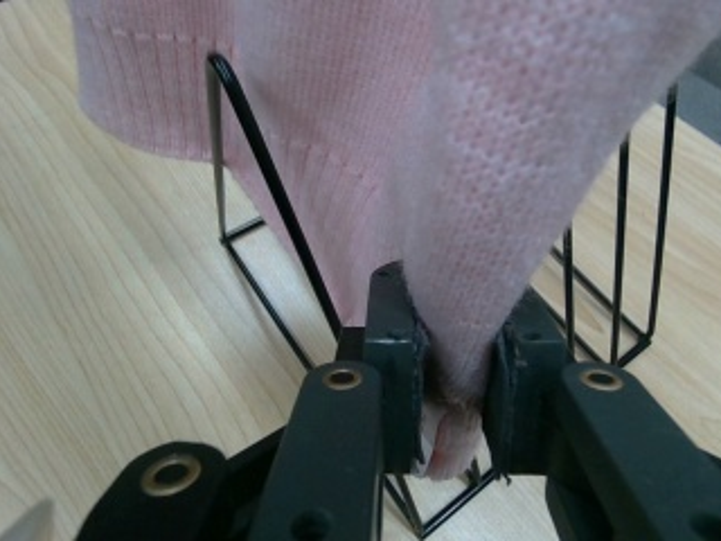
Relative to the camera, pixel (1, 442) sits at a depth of 0.24 m.
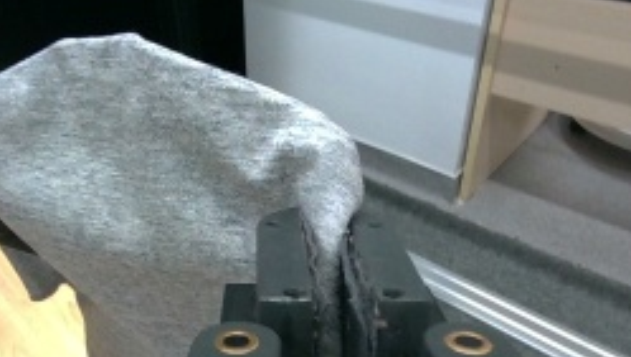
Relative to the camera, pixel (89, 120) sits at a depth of 0.12 m.
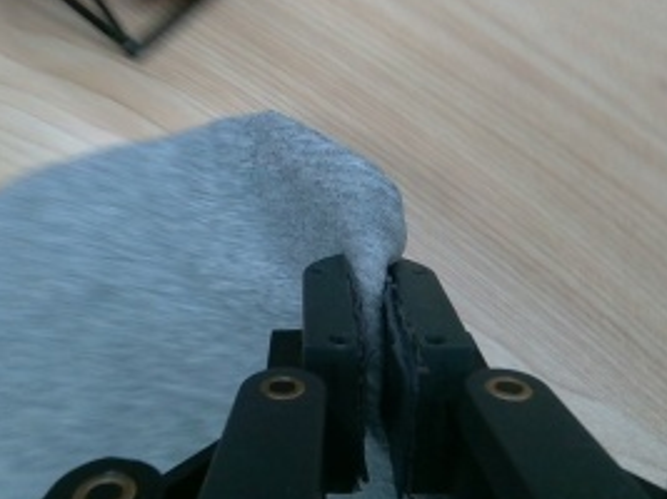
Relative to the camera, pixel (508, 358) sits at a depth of 0.14 m.
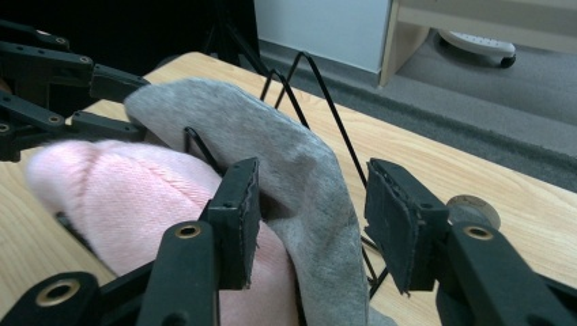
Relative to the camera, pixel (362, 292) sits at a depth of 0.14 m.
